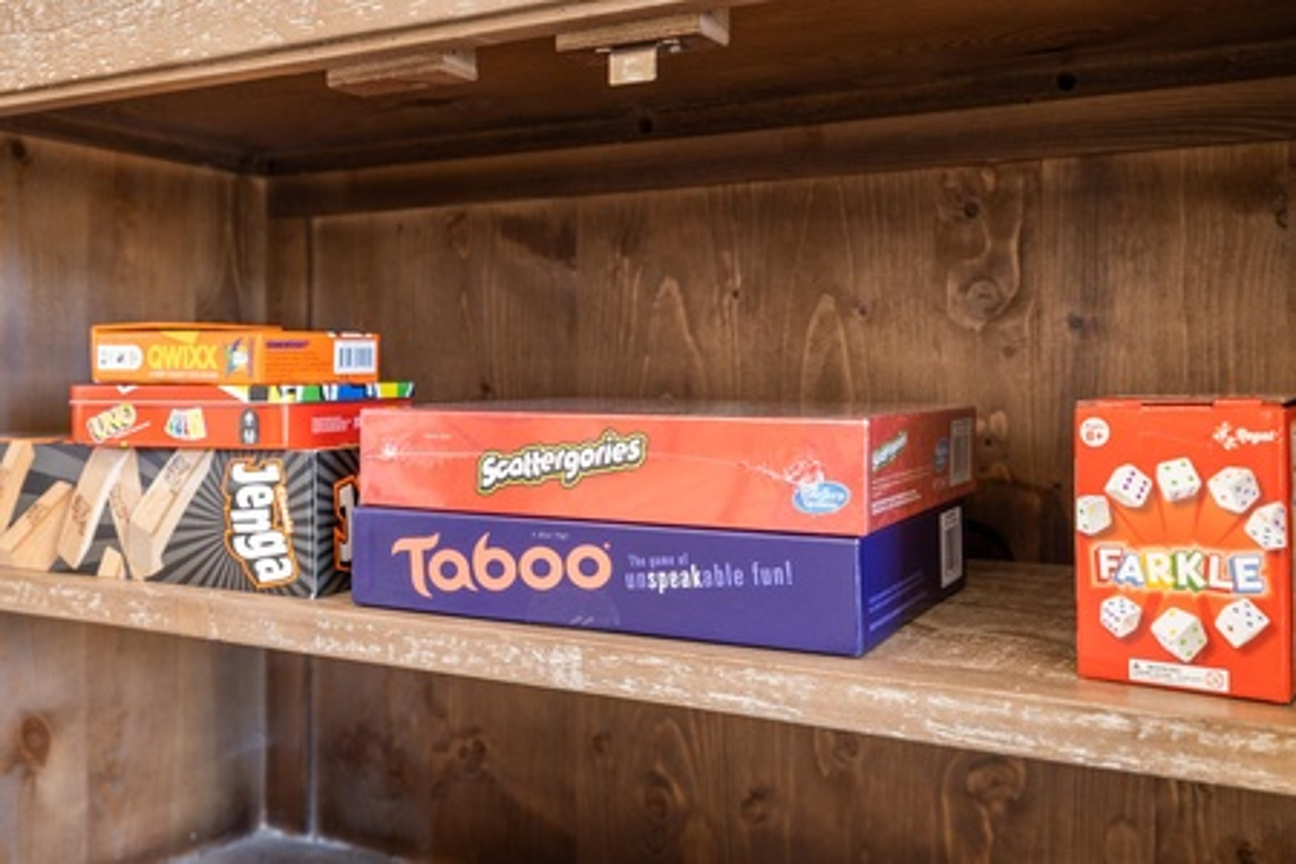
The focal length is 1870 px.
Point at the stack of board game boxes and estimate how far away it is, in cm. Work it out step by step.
Position in the image: (669, 516)
Edges: (358, 511), (957, 522)
Span in pixels = sqrt((957 - 358)^2 + (522 - 511)^2) = 599 px
True span ≈ 30.6 cm
Depth = focal length * true span / span in pixels = 1870 * 30.6 / 599 = 95.5 cm
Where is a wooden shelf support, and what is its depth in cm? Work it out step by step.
Position in the image: (407, 73)
Edges: (329, 82), (476, 64)
Span in pixels = sqrt((476 - 329)^2 + (82 - 64)^2) = 148 px
True span ≈ 7.7 cm
Depth = focal length * true span / span in pixels = 1870 * 7.7 / 148 = 97.3 cm
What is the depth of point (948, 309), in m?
1.191
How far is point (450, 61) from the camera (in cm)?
96.0
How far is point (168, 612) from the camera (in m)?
1.068
